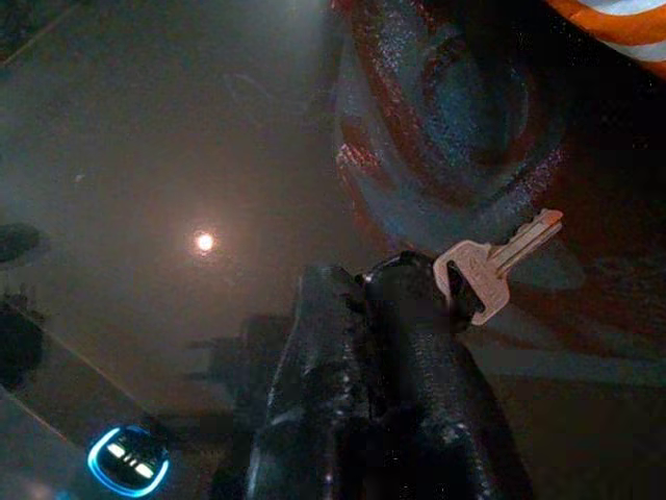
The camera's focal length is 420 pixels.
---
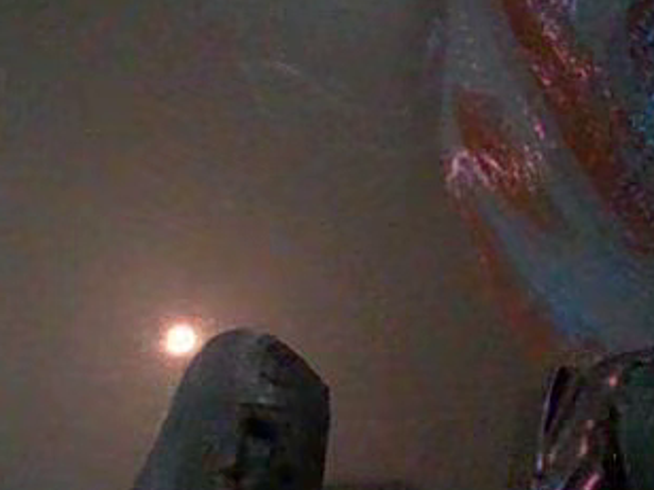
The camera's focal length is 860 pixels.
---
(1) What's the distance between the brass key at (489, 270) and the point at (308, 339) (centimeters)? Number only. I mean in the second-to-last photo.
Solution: 5.2
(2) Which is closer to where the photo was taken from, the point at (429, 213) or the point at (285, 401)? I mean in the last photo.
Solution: point at (285, 401)
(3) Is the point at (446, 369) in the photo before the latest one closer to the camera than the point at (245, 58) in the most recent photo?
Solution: Yep
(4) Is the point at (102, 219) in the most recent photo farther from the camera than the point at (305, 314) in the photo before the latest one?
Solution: Yep
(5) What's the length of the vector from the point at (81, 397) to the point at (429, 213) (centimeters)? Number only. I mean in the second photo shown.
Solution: 6.2
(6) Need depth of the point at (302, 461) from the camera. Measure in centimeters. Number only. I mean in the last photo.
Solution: 8.2
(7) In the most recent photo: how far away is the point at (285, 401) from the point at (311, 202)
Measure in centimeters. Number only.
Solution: 6.5
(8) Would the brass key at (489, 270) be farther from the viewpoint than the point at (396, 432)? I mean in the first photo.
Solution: Yep
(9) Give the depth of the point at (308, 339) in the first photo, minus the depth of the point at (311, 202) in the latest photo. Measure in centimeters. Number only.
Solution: -7.7
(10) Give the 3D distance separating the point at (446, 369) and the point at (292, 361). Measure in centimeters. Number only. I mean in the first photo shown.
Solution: 2.4
